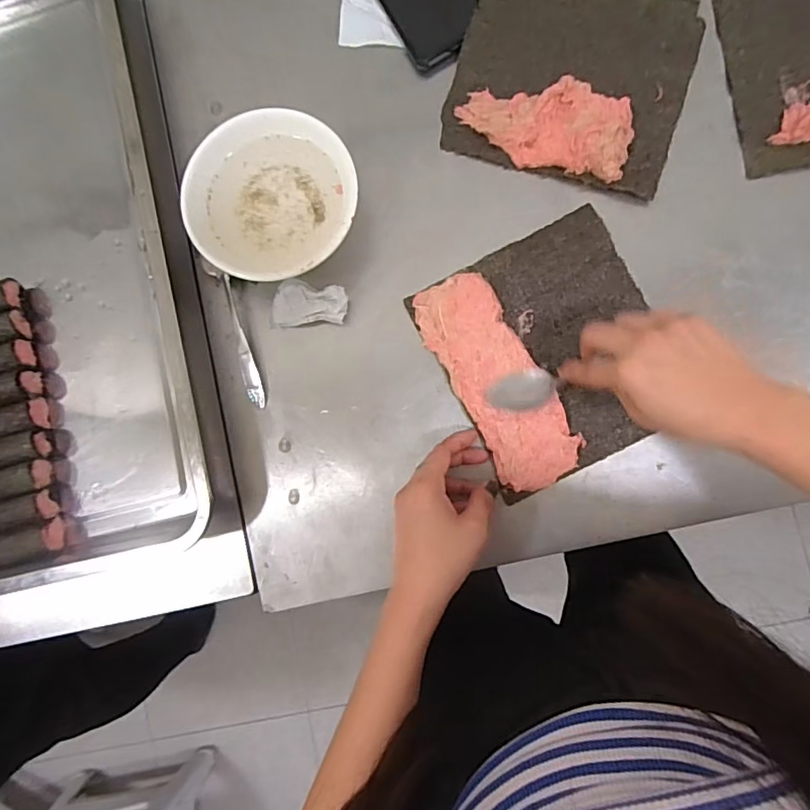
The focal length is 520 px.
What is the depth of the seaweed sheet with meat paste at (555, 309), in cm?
44.0
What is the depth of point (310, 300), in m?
0.447
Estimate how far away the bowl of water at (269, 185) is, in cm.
45.0
